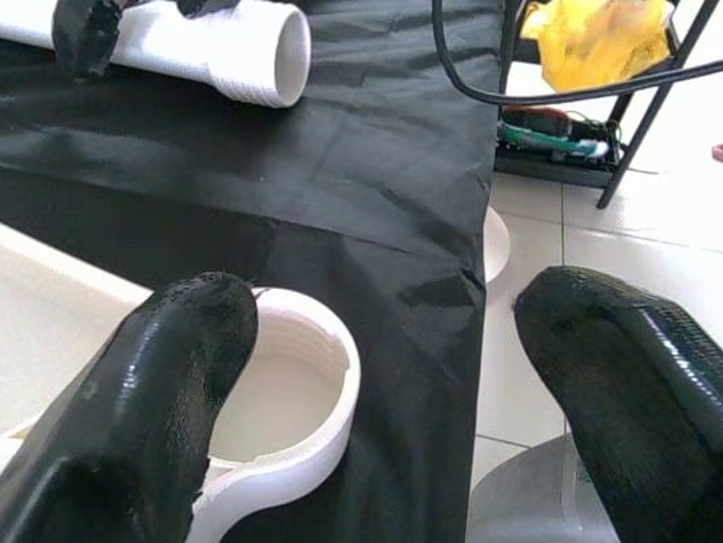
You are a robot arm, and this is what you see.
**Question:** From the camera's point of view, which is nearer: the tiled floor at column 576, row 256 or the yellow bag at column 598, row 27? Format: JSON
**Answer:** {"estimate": "yellow bag"}

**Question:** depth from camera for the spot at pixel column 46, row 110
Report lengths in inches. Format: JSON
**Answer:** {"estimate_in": 12.5}

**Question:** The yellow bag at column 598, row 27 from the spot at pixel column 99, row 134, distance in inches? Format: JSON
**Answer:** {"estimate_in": 30.8}

